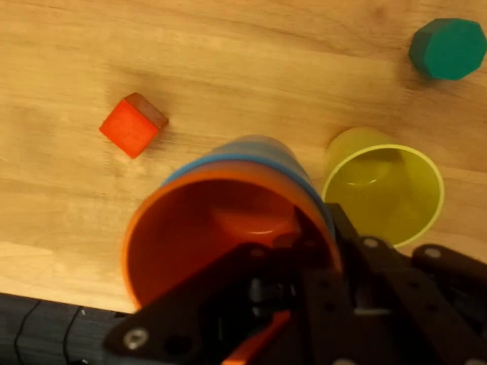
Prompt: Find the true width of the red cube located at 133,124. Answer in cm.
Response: Around 3.7 centimetres across.

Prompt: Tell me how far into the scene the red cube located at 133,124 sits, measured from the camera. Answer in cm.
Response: Roughly 29.7 centimetres.

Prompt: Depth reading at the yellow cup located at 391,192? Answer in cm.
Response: It's about 29.9 centimetres away.

